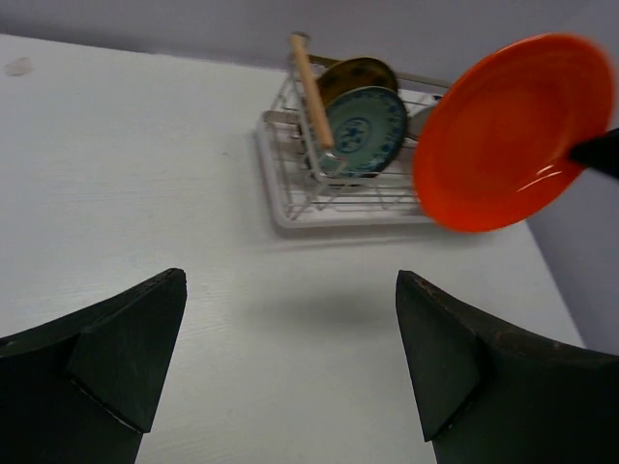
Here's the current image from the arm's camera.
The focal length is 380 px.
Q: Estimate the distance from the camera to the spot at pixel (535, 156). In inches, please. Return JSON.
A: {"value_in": 11.7}
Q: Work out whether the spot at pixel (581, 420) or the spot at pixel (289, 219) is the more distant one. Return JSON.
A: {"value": "spot at pixel (289, 219)"}
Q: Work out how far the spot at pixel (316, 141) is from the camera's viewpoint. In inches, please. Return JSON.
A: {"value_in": 16.0}
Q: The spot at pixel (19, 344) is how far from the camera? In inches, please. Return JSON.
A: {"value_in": 2.9}
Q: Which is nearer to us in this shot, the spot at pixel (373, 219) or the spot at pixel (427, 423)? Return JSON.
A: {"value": "spot at pixel (427, 423)"}
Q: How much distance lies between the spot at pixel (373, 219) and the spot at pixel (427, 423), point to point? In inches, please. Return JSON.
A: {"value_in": 17.9}
